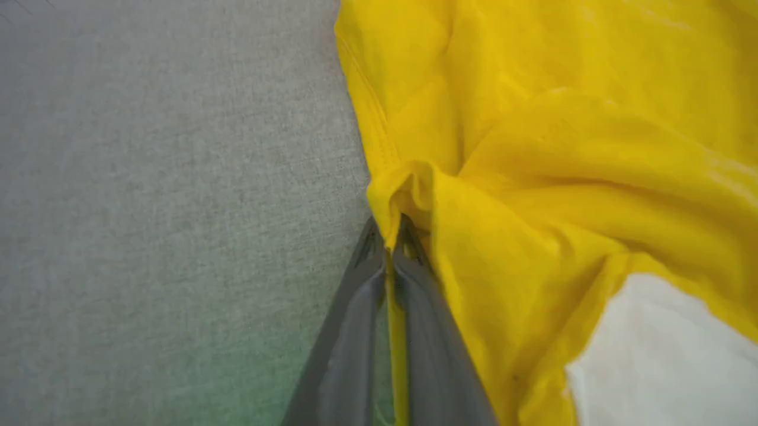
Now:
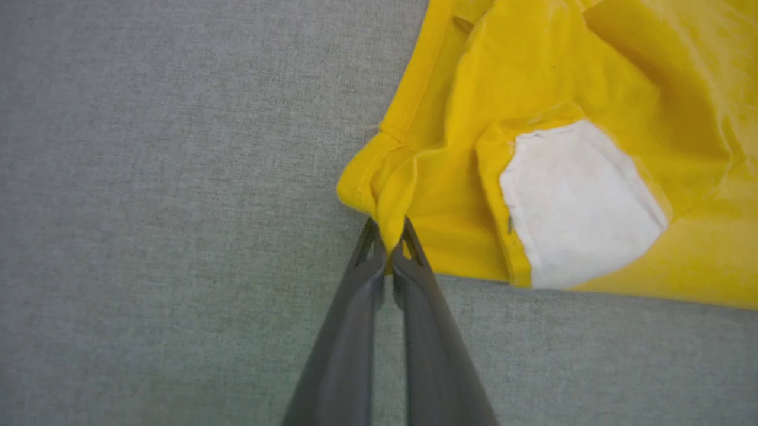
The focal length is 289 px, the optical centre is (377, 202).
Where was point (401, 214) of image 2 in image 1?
moved
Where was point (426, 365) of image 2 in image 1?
on the gripper
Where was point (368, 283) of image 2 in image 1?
on the gripper
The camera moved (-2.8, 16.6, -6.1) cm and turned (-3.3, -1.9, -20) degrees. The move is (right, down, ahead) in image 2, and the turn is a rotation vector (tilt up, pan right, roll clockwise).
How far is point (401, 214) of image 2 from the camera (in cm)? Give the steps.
Same point in image 1: it moved, so can't triangulate
Depth by eye ~ 9.7 cm
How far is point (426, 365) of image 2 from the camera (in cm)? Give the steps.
Same point in image 1: it moves with the camera, so can't triangulate
Depth by eye ~ 5.7 cm
